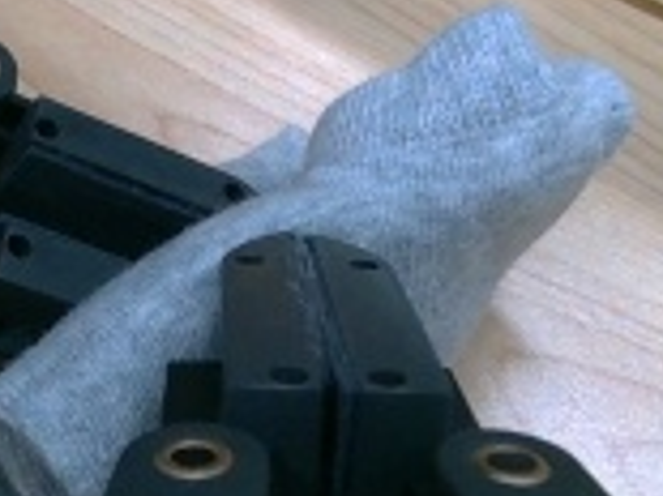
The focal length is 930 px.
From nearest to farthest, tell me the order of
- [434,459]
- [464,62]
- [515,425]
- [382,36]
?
[434,459]
[464,62]
[515,425]
[382,36]

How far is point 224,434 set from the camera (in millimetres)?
69

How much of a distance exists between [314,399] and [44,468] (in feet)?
0.095

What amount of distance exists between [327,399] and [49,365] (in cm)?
2.8

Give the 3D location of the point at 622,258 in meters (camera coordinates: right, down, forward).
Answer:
(0.047, 0.002, 0.160)

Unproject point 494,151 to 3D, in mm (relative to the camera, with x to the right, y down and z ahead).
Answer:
(16, -10, 97)

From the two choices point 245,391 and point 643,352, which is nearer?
point 245,391

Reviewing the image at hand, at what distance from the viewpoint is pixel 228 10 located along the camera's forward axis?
0.625 ft

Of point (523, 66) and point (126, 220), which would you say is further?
point (126, 220)

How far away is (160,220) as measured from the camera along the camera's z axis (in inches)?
4.76

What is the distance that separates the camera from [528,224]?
4.13 inches

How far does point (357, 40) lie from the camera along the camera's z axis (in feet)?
0.611

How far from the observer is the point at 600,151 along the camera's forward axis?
104mm

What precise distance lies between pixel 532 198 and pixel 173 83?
0.097 metres

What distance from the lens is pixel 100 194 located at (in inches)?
4.59

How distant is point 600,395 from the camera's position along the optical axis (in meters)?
0.146

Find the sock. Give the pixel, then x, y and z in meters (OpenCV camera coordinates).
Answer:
(472,134), at (0.014, -0.011, 0.097)

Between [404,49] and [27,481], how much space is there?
12.4 centimetres
